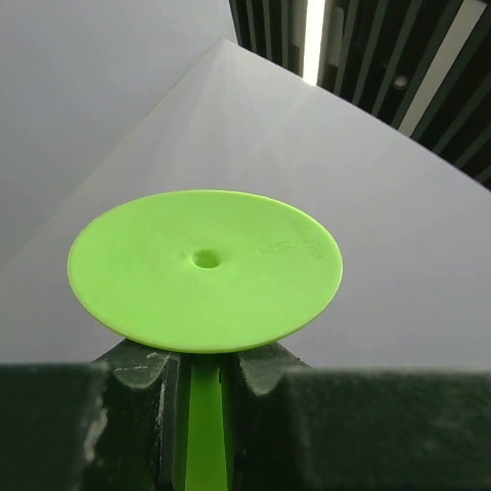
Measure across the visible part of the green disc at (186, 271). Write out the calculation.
True size ≈ 6.8 cm
Endpoints: (69, 271), (341, 271)
Size in pixels = 341 - 69 = 272 px
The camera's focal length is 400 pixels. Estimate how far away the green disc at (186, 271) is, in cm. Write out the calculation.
Depth = focal length * true size / size in pixels = 400 * 6.8 / 272 = 10.0 cm
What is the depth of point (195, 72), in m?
0.78
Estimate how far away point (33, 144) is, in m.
0.65
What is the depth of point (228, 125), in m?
0.73
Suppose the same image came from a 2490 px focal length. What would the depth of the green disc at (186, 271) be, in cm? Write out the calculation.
Depth = focal length * true size / size in pixels = 2490 * 6.8 / 272 = 62.2 cm
